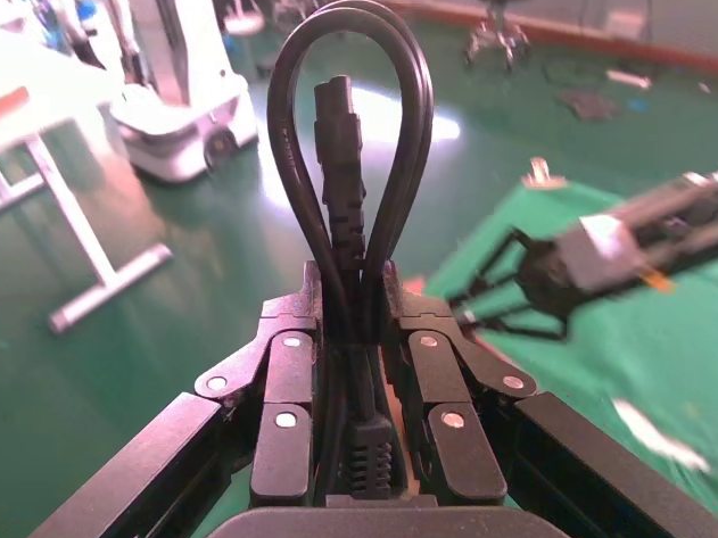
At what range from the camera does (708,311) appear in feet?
2.250

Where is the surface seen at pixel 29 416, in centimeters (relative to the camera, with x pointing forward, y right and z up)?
(138.9, -98.4, -44.1)

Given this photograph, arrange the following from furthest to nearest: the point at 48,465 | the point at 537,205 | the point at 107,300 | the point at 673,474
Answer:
the point at 107,300 > the point at 48,465 > the point at 537,205 > the point at 673,474

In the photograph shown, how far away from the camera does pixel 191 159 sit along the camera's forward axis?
7.312 ft

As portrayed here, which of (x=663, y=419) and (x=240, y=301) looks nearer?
(x=663, y=419)

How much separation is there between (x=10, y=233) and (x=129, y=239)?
1.709ft

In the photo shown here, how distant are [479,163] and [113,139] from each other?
6.183ft

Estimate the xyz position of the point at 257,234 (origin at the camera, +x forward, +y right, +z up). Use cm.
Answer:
(199.1, -41.4, 13.9)

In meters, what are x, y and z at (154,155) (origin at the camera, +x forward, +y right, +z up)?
(2.188, -0.933, 0.518)

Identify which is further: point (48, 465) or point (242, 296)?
point (242, 296)

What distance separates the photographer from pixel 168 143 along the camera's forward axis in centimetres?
210.6

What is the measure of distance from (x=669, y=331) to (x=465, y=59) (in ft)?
9.171

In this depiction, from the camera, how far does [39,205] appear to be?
6.912 feet

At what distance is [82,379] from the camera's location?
1.486 metres

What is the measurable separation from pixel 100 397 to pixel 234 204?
1003 millimetres

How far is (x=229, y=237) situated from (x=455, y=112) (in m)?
1.398

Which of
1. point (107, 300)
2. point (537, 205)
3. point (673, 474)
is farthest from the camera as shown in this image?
point (107, 300)

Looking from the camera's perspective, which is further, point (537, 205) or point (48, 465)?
point (48, 465)

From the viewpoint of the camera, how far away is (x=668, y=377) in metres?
0.617

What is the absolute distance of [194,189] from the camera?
2.222m

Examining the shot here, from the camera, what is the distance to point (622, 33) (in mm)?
2955

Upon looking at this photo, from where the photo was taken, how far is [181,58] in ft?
6.781

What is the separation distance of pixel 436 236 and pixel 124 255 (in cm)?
123.8
